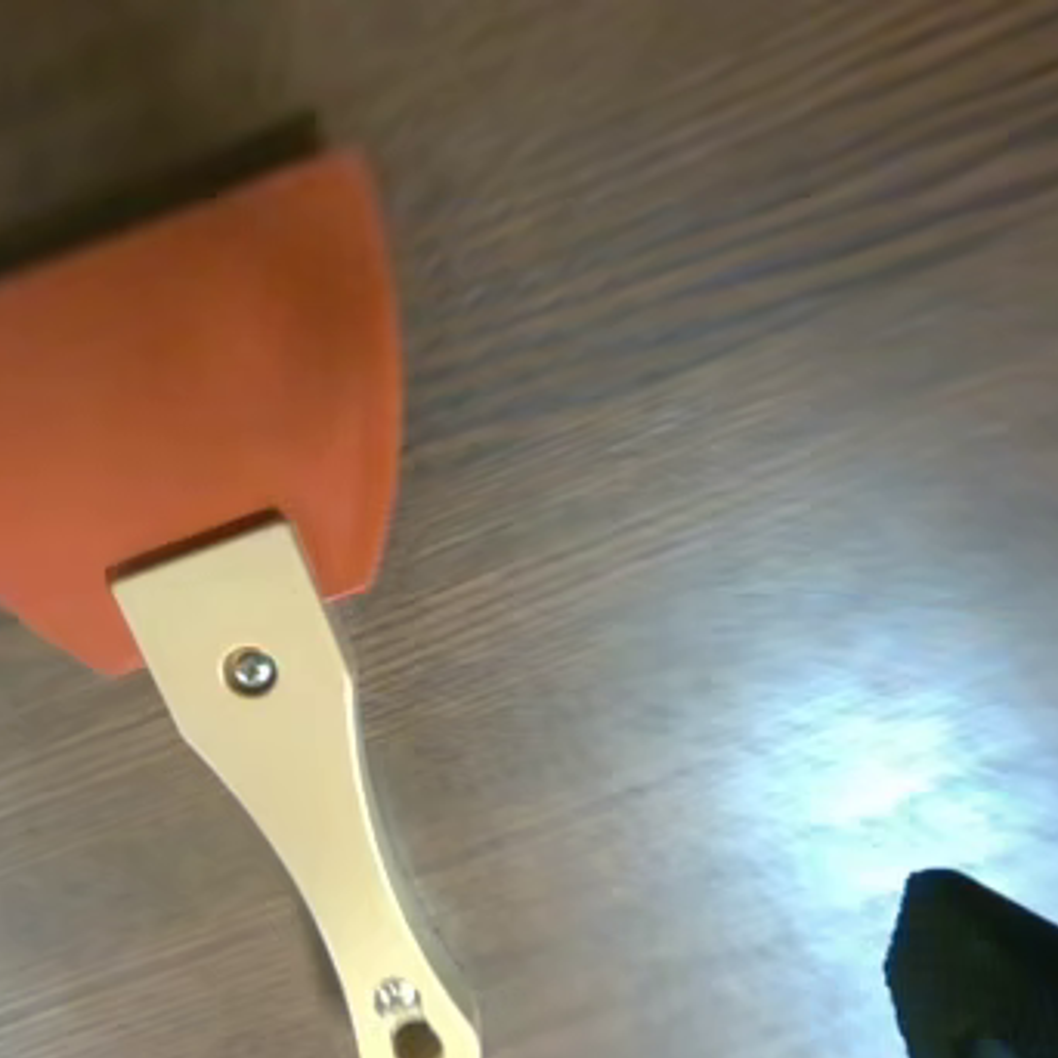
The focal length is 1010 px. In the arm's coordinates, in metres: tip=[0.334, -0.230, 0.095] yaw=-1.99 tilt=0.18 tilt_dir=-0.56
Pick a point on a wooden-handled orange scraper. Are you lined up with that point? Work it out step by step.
Wooden-handled orange scraper: pixel (122, 419)
Going straight down, the gripper lands at: (394, 603)
Error right in the picture ≈ -0.046 m
Error up in the picture ≈ 0.037 m
Picture right, in the arm's axes = (cos(yaw), sin(yaw)) = (cos(-1.99), sin(-1.99)) = (-0.407, -0.913)
Picture up, in the arm's axes = (-sin(yaw), cos(yaw)) = (0.913, -0.407)
Move = error right × picture right + error up × picture up = -0.046 × (-0.407, -0.913) + 0.037 × (0.913, -0.407) = (0.053, 0.027) m
New position = tip + move = (0.334, -0.230) + (0.053, 0.027) = (0.387, -0.203) m
Length of the move = √(0.053² + 0.027²) = 0.059 m
Lined up (within 0.02 m)? 0.059 ≥ 0.02, so no
